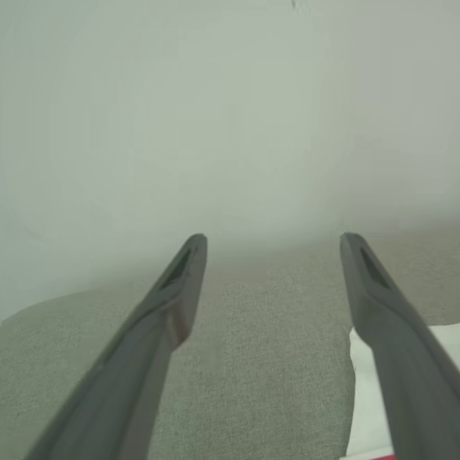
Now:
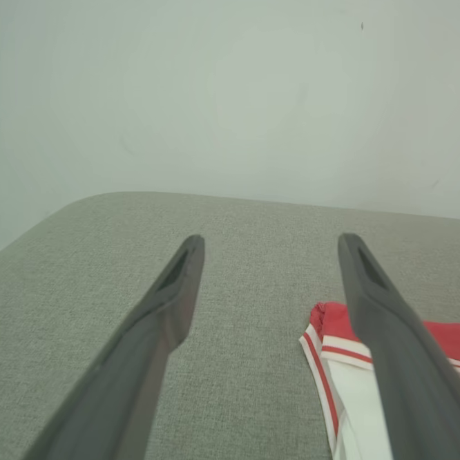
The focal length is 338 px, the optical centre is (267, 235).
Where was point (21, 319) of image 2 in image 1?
out of view
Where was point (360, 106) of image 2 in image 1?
[299, 117]
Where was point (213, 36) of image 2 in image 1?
[80, 72]
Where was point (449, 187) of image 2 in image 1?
[418, 183]
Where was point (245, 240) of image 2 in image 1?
[204, 398]
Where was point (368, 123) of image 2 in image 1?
[312, 135]
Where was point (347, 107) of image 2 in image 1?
[283, 123]
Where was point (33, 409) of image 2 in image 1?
out of view
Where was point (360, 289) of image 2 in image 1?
on the gripper
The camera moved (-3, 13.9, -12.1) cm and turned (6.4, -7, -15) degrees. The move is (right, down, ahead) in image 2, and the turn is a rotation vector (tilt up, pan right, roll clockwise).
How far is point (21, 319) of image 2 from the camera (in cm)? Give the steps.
Same point in image 1: out of view, so can't triangulate
Depth: about 26.4 cm
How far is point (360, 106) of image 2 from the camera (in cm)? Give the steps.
Same point in image 1: (299, 117)
Lens distortion: small
With the camera's turn undone = (299, 117) rotated by (-6.4, 7, 15) degrees = (364, 173)
Disparity in y = 173 - 106 = 67 px
Pixels from centre = 173 - 235 = -62 px
Depth = (focal length * move down - pixels from centre * move ahead) / disparity = (338 * 13.9 - (-62) * (-12.1)) / 67 = (4698.2 - 750.2) / 67 = 3948 / 67 = 58.9 cm
